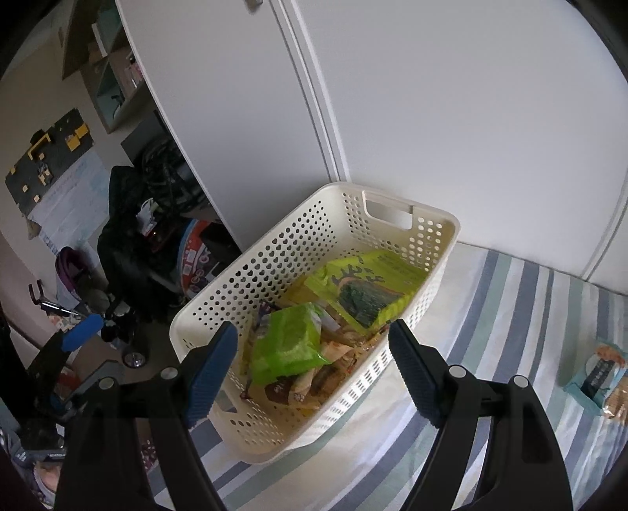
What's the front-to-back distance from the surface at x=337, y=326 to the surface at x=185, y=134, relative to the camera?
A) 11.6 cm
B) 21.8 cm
B
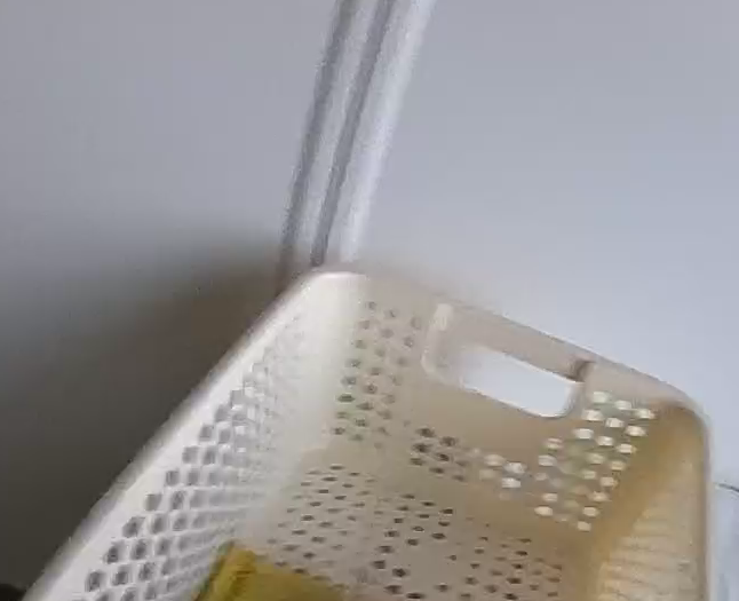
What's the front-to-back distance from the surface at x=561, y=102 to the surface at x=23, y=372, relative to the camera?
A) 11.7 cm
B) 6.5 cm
A
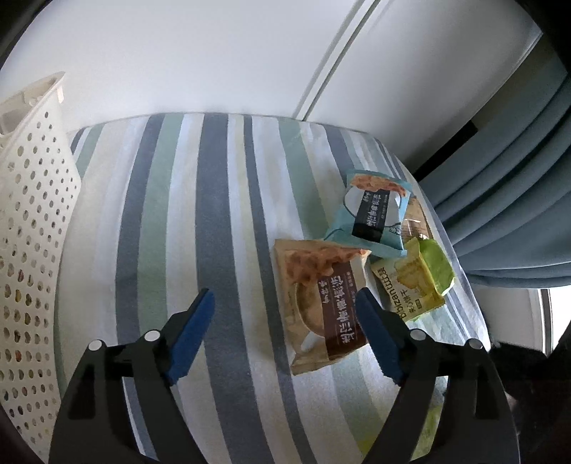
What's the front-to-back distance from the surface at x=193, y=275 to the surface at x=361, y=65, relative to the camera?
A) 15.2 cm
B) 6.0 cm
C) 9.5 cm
B
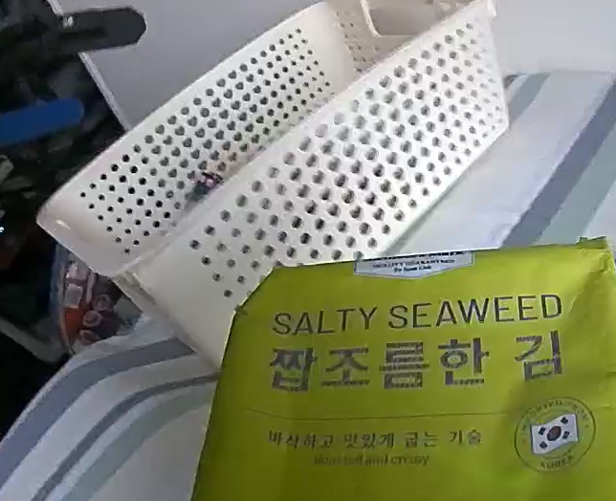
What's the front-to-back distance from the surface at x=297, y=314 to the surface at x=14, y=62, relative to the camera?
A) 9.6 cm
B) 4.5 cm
A
